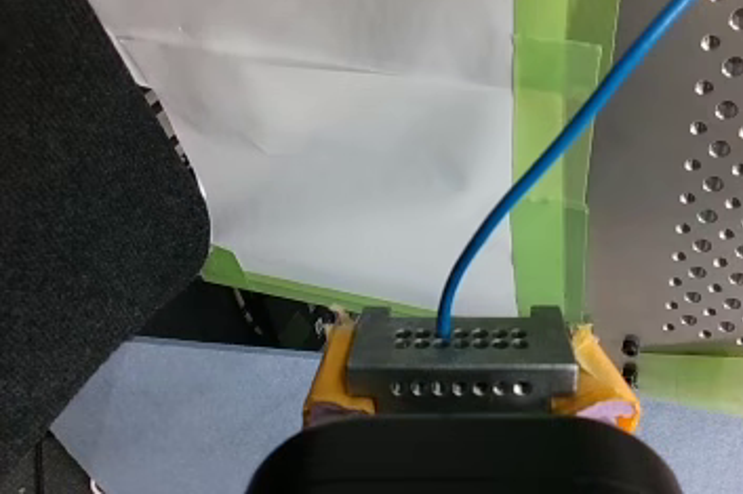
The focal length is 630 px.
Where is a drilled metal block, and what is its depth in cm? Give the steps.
Location: (499, 368)
Opposite edges: (350, 359), (573, 359)
Span in pixels = 573 − 350 = 223 px
Physical span ≈ 4.3 cm
Depth = focal length × physical span ÷ span in pixels = 630 × 4.3 ÷ 223 = 12.1 cm
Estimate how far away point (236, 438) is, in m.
0.562
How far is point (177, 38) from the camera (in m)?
0.383
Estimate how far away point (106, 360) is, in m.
0.475
